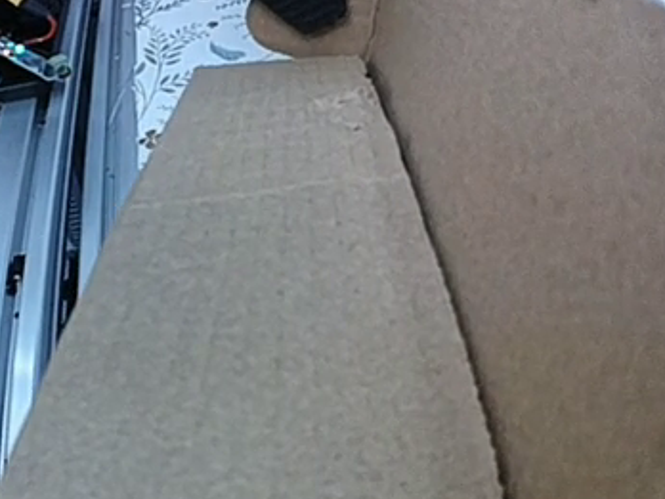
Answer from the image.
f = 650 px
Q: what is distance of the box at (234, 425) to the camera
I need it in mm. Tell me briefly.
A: The box at (234, 425) sits about 73 mm away.
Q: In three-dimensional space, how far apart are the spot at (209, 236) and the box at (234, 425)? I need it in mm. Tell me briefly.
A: My estimate is 40 mm.
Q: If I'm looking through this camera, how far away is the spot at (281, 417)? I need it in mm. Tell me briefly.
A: Approximately 75 mm.
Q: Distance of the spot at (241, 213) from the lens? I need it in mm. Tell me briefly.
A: The camera is 110 mm from the spot at (241, 213).
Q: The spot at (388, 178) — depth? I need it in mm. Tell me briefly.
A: Around 124 mm.
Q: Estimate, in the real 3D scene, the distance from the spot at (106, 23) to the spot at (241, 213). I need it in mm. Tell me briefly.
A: About 359 mm.
